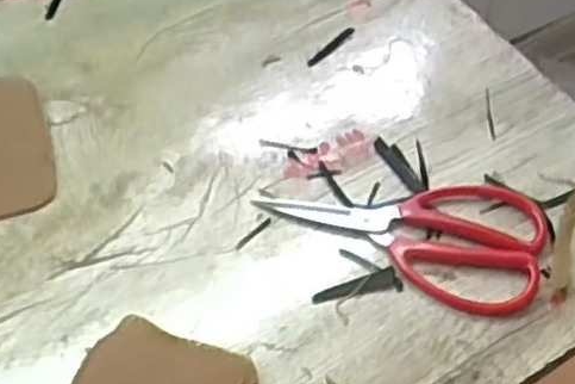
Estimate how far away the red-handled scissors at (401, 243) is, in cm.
55.8
